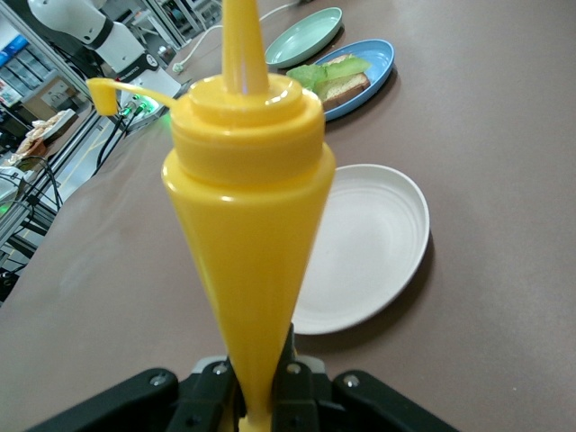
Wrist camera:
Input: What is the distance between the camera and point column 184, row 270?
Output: 47.8 cm
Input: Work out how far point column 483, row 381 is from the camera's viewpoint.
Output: 22.7 cm
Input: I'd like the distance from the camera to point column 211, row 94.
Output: 8.2 cm
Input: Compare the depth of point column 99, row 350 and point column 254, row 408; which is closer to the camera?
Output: Point column 254, row 408
